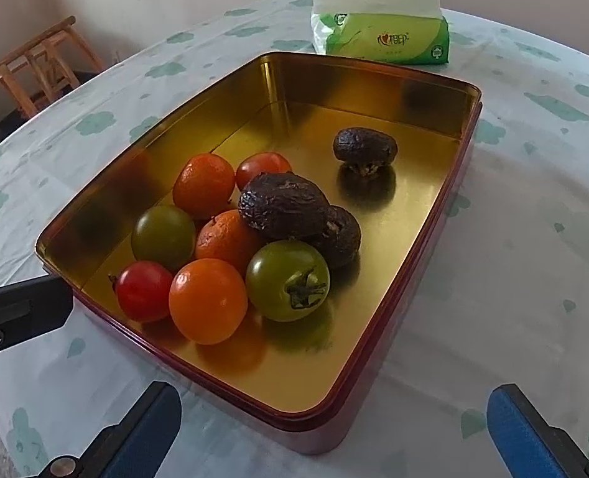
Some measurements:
Looking at this photo, what's the depth of the spot at pixel (362, 250)? Tell me briefly.
About 20.1 centimeters.

Which one is closer to the lens, the spot at pixel (92, 53) or the spot at pixel (163, 443), in this image? Answer in a sentence.
Pretty sure it's the spot at pixel (163, 443).

Is the spot at pixel (459, 346) nearer the camera than the spot at pixel (9, 173), or is it the reverse? Answer in a sentence.
The closer one is the spot at pixel (459, 346).

Please compare the spot at pixel (416, 380) and the spot at pixel (412, 229) and say which is nearer to the camera. Tell me briefly.
Going with the spot at pixel (416, 380).

